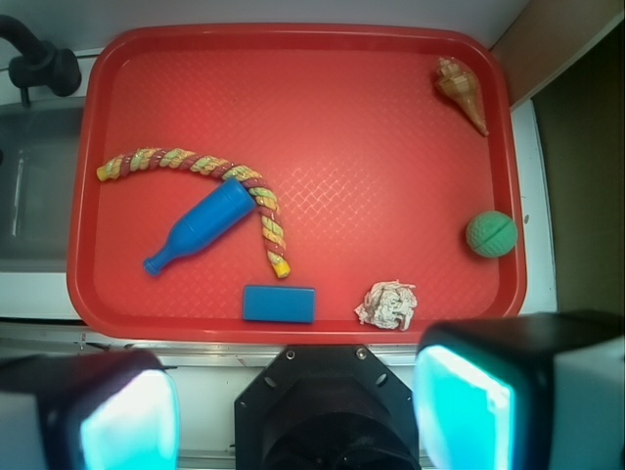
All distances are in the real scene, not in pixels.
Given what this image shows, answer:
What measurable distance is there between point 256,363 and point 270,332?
0.035m

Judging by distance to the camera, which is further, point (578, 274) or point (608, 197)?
point (578, 274)

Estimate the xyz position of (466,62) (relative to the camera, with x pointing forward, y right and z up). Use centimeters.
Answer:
(31.8, 17.4, 18.4)

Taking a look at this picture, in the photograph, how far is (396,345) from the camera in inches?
10.94

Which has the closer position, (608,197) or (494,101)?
(608,197)

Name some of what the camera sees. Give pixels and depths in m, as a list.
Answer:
- crumpled paper ball [387, 304]: 0.257 m
- blue bottle [201, 225]: 0.264 m
- flat blue block [280, 304]: 0.271 m
- seashell [462, 91]: 0.305 m
- green ball [490, 233]: 0.270 m
- red tray [293, 34]: 0.307 m

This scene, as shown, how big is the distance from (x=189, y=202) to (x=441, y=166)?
0.788 feet

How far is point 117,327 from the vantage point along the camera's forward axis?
0.265 m

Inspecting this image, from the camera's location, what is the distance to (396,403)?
0.836ft

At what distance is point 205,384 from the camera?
0.276 m

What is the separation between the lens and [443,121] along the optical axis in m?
0.312

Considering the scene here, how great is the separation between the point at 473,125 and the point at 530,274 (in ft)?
0.516

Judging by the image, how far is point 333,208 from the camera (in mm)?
297

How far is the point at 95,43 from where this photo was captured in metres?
0.318

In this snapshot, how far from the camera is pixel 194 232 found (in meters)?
0.263

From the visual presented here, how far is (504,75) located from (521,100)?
0.120 feet

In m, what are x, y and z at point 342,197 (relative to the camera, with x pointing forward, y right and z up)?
(0.299, 0.042, 0.039)
